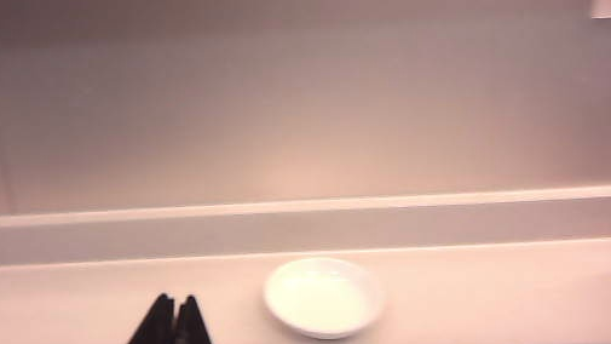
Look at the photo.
Depth estimate for the small white dish, please. [cm] Answer in JSON.
=> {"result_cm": 49.6}
Would you mind estimating how wide the small white dish is? [cm] Answer in JSON.
=> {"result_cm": 10.4}
